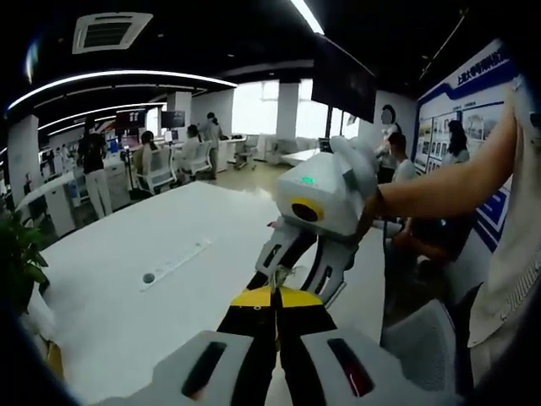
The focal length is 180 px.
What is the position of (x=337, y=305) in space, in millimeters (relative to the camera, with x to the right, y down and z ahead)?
(159, 257, 374)

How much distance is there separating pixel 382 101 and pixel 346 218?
16.504 feet

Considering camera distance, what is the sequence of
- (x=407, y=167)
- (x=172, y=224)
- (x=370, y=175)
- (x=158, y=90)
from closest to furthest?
(x=370, y=175)
(x=172, y=224)
(x=407, y=167)
(x=158, y=90)

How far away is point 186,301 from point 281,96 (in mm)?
5606

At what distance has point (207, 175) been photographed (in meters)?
3.830

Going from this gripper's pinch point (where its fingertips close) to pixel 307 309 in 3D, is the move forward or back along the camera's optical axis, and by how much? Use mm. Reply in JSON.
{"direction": "back", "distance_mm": 49}

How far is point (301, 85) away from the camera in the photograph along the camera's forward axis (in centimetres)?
439.2

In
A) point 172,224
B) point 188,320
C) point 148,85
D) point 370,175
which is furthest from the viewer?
point 148,85

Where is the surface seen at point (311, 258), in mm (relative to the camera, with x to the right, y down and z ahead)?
(120, 177, 545)

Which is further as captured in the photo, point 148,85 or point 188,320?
point 148,85

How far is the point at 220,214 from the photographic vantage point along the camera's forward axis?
2.550 feet

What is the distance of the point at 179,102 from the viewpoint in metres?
5.247

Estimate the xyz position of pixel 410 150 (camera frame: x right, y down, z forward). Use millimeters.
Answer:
(3473, -1339, 3436)

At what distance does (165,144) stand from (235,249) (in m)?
3.483

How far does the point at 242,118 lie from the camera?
5.454 m

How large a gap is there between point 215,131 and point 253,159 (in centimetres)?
226.2

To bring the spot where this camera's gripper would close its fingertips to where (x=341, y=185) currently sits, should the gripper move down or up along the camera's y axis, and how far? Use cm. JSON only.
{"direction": "up", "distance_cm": 6.2}

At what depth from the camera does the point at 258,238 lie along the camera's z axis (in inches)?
24.73

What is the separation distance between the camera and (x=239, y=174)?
14.081 ft

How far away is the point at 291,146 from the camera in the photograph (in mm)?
5050

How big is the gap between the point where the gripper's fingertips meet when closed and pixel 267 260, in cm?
5.3

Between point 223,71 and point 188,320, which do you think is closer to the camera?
point 188,320

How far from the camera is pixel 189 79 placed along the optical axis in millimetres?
4212

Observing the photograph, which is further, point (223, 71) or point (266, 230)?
point (223, 71)

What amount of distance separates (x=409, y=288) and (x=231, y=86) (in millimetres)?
6736

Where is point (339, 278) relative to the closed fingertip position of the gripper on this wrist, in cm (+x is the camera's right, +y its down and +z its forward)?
(6.7, 2.4, 3.3)

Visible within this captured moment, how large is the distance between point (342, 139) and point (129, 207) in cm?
104.9
